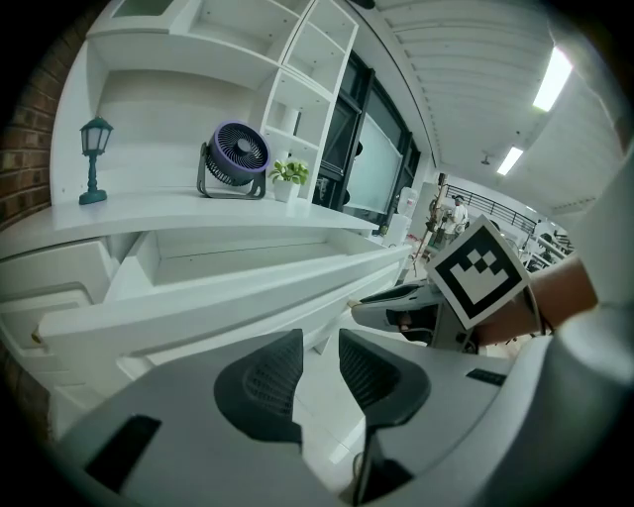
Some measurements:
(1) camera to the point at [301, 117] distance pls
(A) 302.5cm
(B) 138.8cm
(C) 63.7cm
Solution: C
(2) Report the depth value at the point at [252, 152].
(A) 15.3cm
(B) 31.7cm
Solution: B
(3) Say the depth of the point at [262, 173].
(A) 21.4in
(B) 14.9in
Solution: B
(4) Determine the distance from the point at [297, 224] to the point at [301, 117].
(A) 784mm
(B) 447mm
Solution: A
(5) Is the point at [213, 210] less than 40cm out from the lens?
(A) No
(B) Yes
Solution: B
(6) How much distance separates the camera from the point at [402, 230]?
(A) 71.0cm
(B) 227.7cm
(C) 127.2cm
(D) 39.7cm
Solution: B
